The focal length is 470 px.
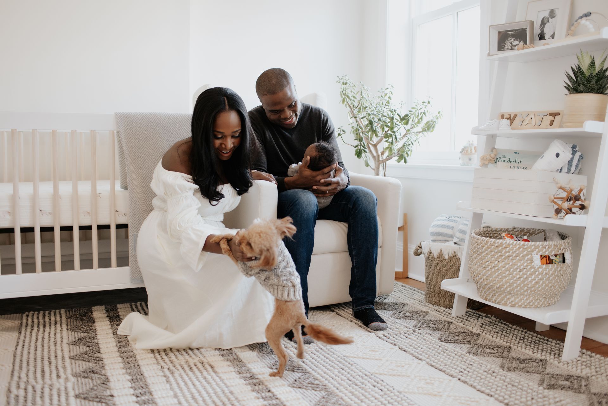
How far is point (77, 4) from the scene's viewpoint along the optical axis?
8.57ft

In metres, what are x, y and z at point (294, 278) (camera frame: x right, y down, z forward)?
(-0.03, 0.21, 1.30)

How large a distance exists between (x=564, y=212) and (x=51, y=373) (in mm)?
1665

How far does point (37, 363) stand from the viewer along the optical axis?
1.41 meters

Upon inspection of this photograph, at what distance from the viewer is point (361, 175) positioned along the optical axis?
2230 millimetres

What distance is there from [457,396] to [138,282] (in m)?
1.27

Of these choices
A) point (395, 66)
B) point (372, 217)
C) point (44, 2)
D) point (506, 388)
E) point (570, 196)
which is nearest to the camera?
point (506, 388)

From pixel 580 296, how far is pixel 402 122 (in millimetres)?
1337

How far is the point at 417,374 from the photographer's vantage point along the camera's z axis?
1382 mm

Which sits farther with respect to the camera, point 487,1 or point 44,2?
point 44,2

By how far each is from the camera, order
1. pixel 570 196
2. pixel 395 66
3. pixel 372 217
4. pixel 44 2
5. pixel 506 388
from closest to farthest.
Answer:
pixel 506 388 → pixel 570 196 → pixel 372 217 → pixel 44 2 → pixel 395 66

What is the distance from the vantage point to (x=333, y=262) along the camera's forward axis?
1919 millimetres

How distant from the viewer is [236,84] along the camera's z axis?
301cm

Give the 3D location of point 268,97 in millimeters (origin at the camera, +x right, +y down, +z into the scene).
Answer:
(-143, -424, 1882)

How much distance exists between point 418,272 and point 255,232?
1.73 metres

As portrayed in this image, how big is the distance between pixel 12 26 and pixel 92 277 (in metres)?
1.58

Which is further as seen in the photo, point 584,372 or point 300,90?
point 300,90

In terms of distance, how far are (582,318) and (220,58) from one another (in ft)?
7.90

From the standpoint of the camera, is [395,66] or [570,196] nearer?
[570,196]

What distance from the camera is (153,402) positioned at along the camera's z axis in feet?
3.93

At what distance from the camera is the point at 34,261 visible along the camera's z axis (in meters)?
2.23

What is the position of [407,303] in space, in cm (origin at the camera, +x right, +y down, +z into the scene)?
(46, 45, 209)

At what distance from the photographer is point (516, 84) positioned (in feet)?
6.57
